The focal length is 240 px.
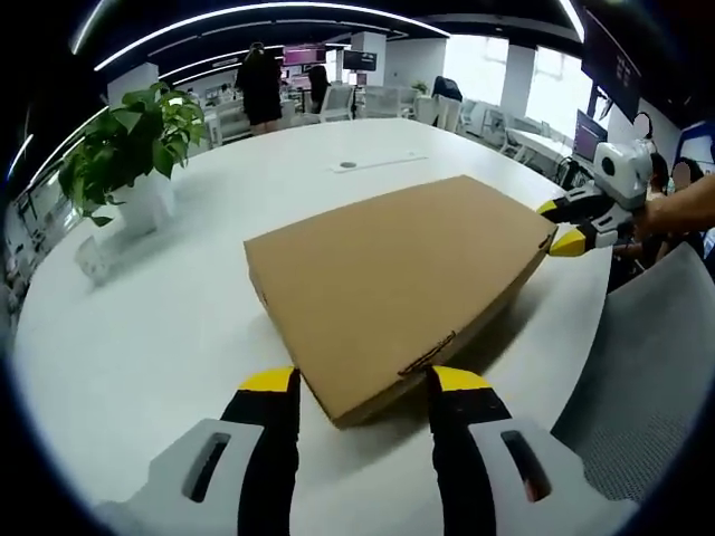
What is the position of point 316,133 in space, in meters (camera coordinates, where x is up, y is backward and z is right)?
(0.507, -0.790, -0.188)

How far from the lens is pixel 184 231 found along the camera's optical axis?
340 mm

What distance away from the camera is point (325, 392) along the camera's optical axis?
96 mm

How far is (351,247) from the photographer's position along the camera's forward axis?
16.5cm

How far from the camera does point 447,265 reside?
5.93 inches

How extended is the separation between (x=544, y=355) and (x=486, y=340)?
0.08 meters

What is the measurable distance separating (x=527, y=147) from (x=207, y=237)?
2559 millimetres

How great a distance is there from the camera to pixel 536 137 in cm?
173.9

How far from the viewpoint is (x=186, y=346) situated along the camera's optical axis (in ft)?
0.64

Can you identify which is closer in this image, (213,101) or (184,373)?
(184,373)

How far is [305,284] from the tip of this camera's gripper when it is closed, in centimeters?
5.5

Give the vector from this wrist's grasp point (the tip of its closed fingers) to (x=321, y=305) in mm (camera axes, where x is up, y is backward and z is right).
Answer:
(28, -5, -22)

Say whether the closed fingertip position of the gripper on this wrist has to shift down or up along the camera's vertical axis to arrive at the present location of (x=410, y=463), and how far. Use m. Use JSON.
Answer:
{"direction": "down", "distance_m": 0.109}

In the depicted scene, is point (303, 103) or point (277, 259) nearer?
point (277, 259)

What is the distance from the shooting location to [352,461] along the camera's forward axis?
0.14 meters

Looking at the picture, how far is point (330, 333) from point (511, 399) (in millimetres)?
194

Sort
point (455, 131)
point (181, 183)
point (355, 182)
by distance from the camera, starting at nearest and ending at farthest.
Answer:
point (355, 182) < point (181, 183) < point (455, 131)

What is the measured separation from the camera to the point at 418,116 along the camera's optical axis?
3438mm

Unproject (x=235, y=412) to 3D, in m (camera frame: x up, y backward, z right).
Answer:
(-0.054, -0.064, -0.048)

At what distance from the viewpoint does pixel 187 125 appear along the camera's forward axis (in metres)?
0.32

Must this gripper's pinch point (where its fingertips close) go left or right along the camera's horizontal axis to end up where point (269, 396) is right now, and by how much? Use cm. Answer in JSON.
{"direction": "left", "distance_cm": 3.6}

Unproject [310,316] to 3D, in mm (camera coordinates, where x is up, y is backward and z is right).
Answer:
(-28, -125, -31)

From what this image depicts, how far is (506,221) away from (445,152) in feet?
1.90

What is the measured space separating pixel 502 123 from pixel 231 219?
16.790 feet

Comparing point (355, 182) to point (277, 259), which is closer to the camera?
point (277, 259)

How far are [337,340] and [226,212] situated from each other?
0.39 metres

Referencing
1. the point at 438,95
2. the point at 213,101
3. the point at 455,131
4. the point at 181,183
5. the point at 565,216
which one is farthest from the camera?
the point at 213,101
